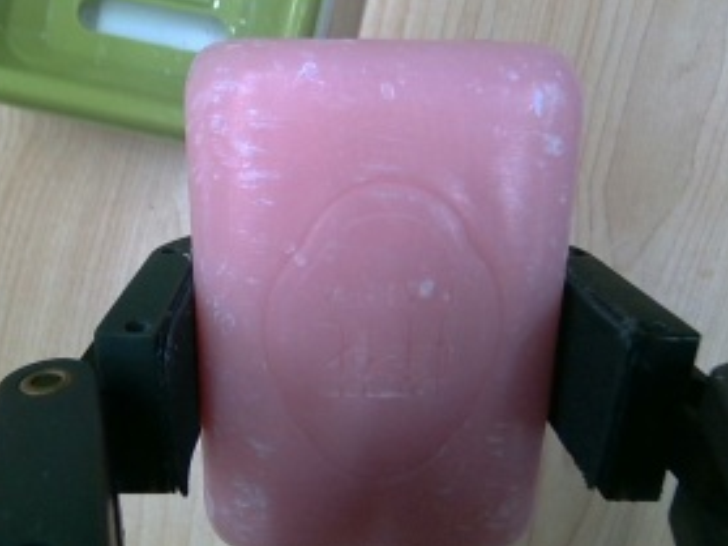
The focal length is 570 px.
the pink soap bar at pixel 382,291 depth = 8cm
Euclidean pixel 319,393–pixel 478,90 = 5cm
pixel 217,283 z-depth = 8cm
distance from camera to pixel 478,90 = 7cm
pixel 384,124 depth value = 7cm
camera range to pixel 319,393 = 8cm
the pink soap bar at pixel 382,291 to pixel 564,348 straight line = 3cm
